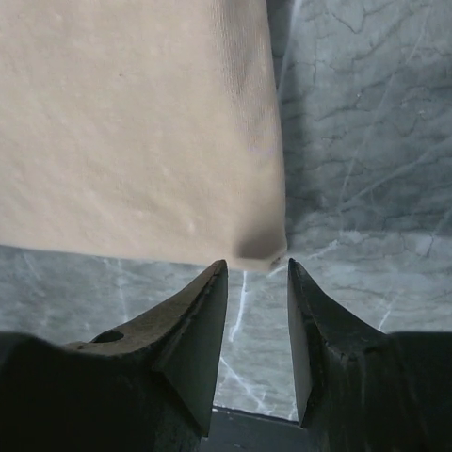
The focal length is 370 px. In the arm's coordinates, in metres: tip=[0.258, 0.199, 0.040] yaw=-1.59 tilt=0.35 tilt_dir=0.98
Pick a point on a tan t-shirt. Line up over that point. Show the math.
Tan t-shirt: at (111, 122)
Where the gripper would land: (265, 249)
Gap right in the picture: about -0.064 m
Gap up in the picture: about 0.048 m
Picture right, in the arm's axes = (cos(yaw), sin(yaw)) = (cos(-1.59), sin(-1.59)) = (-0.019, -1.000)
Picture up, in the arm's axes = (-sin(yaw), cos(yaw)) = (1.000, -0.019)
Move = gap right * picture right + gap up * picture up = -0.064 * (-0.019, -1.000) + 0.048 * (1.000, -0.019) = (0.049, 0.063) m
New position = tip + move = (0.258, 0.199) + (0.049, 0.063) = (0.307, 0.262) m
Distance to move = sqrt(0.049^2 + 0.063^2) = 0.080 m
Lined up already (within 0.02 m)? 0.080 >= 0.02, so no
